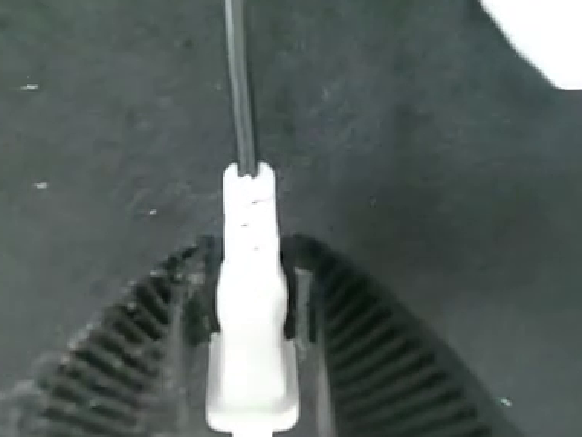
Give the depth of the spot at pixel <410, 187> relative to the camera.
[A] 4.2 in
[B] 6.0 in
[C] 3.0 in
B
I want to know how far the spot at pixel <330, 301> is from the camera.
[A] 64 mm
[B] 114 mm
B
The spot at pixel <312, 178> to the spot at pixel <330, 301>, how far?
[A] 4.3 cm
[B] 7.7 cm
A
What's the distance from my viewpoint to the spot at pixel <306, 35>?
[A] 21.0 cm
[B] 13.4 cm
B
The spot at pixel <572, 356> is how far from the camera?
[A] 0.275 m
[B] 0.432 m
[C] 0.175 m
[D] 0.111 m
C
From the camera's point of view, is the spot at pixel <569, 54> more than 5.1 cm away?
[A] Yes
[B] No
A
